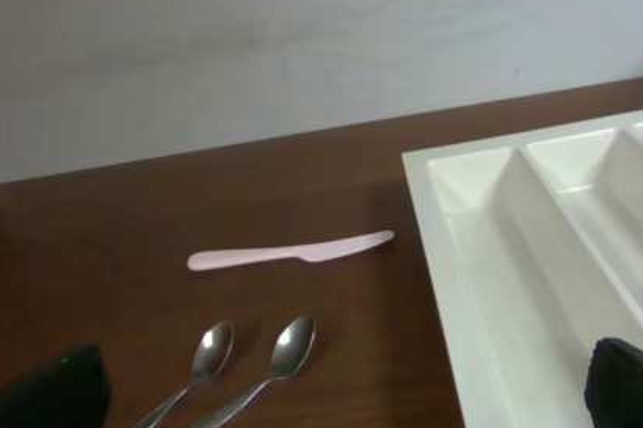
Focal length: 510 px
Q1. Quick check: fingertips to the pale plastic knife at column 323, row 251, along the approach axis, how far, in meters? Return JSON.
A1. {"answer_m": 0.277}

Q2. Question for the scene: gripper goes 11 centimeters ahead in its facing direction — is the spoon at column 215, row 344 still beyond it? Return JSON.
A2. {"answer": true}

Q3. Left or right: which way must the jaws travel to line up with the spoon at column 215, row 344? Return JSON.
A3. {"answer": "left"}

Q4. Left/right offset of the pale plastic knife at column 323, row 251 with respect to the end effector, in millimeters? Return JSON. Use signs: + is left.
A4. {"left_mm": 22}

